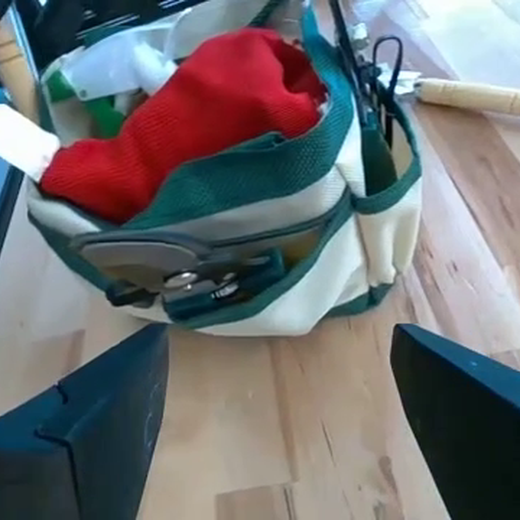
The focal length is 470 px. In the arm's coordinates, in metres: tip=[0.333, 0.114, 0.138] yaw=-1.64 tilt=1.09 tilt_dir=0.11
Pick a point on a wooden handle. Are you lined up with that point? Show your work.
Wooden handle: at (5, 58)
Going straight down, the gripper lands at: (372, 493)
Offset right in the image ≈ -0.123 m
Offset up in the image ≈ 0.162 m
Image right, in the arm's axes = (cos(yaw), sin(yaw)) = (cos(-1.64), sin(-1.64)) = (-0.069, -0.998)
Image up, in the arm's axes = (-sin(yaw), cos(yaw)) = (0.998, -0.069)
Move = offset right × image right + offset up × image up = -0.123 × (-0.069, -0.998) + 0.162 × (0.998, -0.069) = (0.170, 0.112) m
Target = tip + move = (0.333, 0.114) + (0.170, 0.112) = (0.503, 0.226) m
Distance to move = √(0.170² + 0.112²) = 0.204 m
Lined up (within 0.02 m)? 0.204 ≥ 0.02, so no
